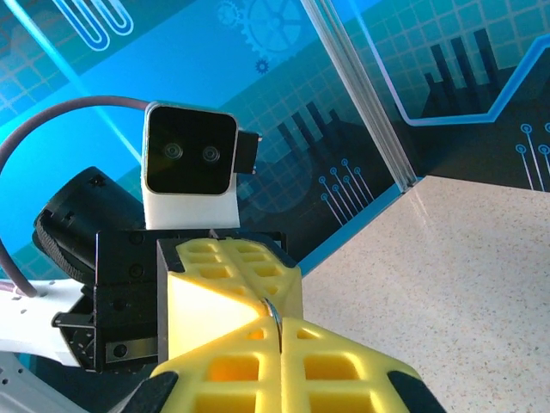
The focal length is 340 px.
Query: Is the spot at column 18, row 157 or the spot at column 287, row 80 the nearer one?
Result: the spot at column 18, row 157
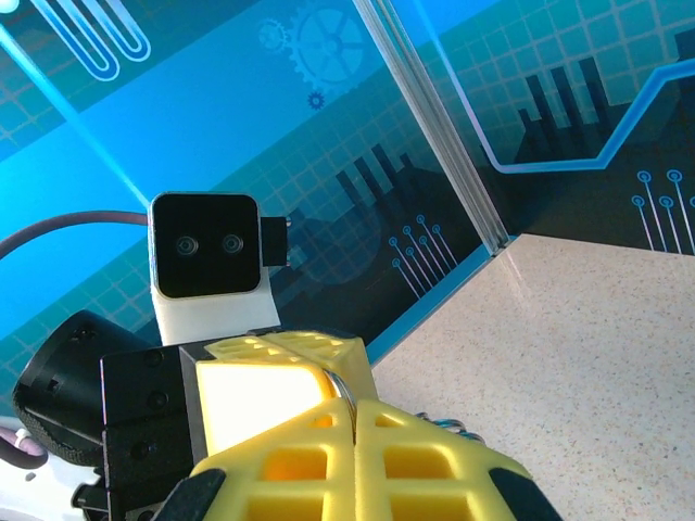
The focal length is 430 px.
Query: Is the spot at column 444, row 308 or the spot at column 89, row 496 the nearer one?
Result: the spot at column 89, row 496
